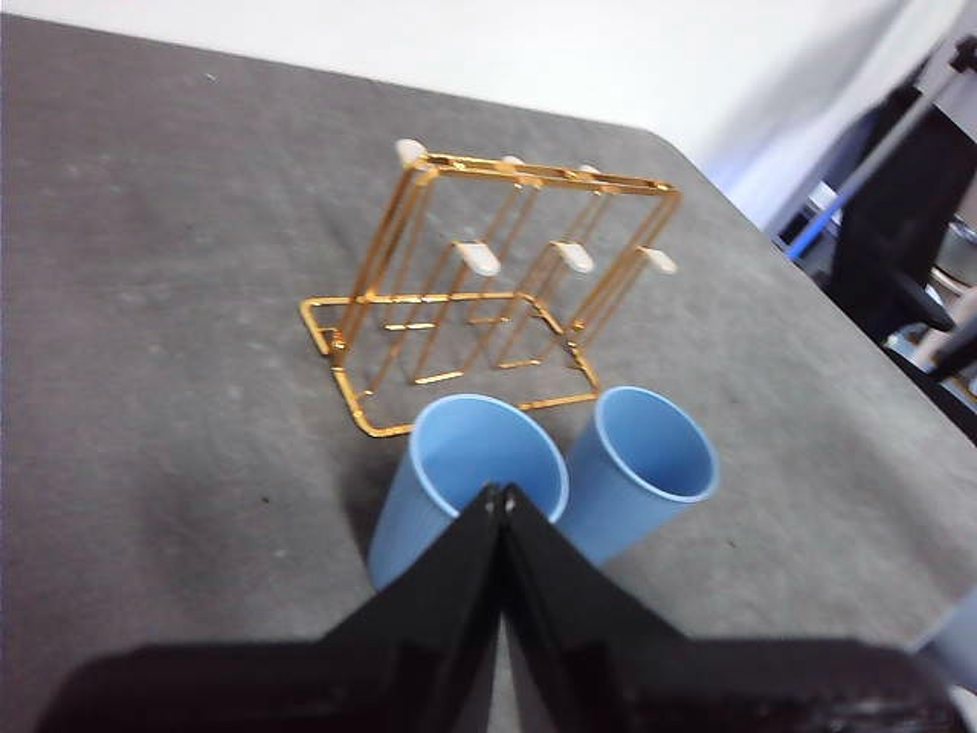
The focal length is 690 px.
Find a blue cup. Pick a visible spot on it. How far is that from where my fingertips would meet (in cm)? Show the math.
Where the fingertips would meet: pixel (499, 507), depth ≈ 13.3 cm
Blue cup: pixel (473, 442), depth ≈ 37.5 cm
Forward = object depth − fingertip depth = 37.5 − 13.3 = 24.2 cm
Right of the fingertips ≈ -1.4 cm
Down from the fingertips ≈ 1.4 cm
Straight-line distance = √(forward² + right² + down²) = √(24.2² + (-1.4)² + 1.4²) = 24.3 cm
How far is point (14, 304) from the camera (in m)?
0.401
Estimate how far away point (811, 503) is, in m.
0.614
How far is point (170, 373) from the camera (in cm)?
41.6
